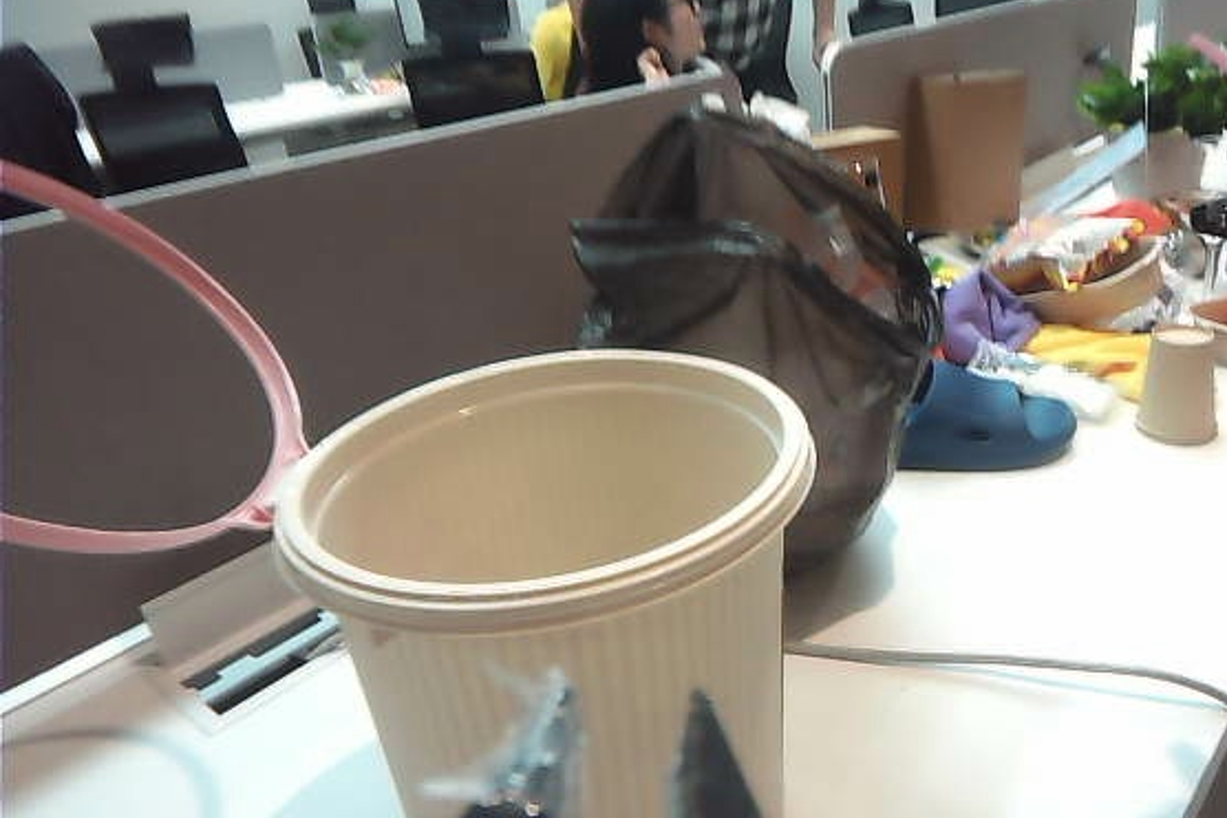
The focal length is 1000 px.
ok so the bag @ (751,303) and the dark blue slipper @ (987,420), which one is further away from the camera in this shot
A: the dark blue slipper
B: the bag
A
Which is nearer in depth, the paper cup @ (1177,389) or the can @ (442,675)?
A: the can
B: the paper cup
A
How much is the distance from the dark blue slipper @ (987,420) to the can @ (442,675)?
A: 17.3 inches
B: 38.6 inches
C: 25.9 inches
C
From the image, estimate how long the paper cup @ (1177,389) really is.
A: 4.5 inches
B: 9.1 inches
A
